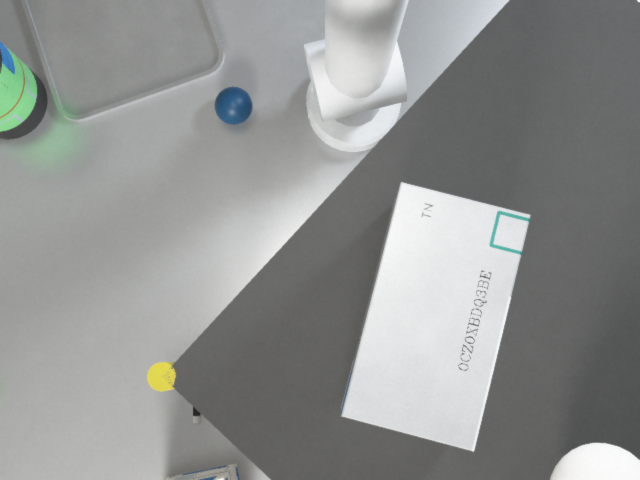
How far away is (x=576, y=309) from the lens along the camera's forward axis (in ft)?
1.907

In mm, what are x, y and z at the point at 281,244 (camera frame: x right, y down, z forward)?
(-44, 5, 1122)

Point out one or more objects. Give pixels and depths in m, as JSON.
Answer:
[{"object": "box", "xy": [435, 316], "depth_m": 0.505}]

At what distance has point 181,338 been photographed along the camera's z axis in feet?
3.648

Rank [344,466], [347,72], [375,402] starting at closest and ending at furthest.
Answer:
1. [375,402]
2. [344,466]
3. [347,72]

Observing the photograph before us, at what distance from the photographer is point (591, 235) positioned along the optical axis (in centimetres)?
58.6

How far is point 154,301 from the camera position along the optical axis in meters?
1.117

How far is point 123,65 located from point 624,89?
27.37 inches

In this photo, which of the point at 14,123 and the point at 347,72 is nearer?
the point at 347,72

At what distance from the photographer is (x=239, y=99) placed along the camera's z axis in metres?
1.100

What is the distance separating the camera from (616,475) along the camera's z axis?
51.8cm

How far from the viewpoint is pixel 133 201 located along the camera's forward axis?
3.710 ft

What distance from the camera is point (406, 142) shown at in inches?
23.40

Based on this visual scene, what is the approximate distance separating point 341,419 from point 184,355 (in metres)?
0.099

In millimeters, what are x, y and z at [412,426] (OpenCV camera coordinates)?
(47, 94, 499)

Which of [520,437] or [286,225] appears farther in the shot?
[286,225]

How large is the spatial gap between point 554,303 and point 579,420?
6.9cm

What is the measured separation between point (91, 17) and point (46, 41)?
59 mm
